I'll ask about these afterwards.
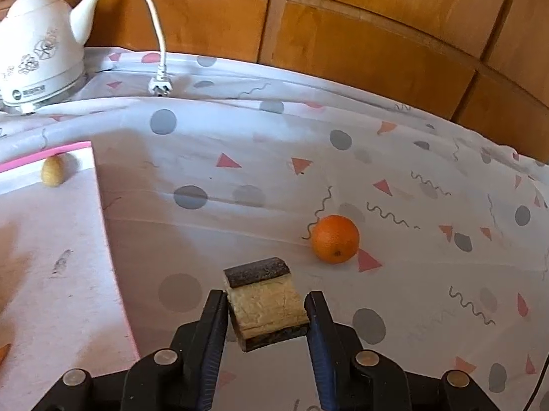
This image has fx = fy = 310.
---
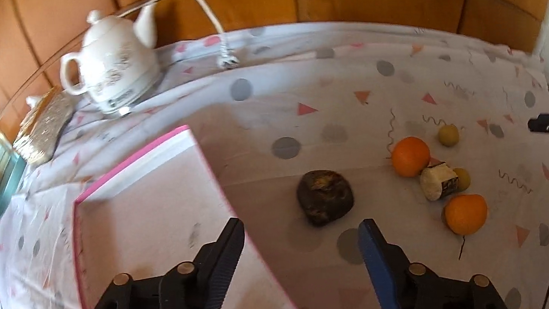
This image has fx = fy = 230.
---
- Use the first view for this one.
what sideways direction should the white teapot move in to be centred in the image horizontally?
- right
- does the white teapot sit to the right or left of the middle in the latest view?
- left
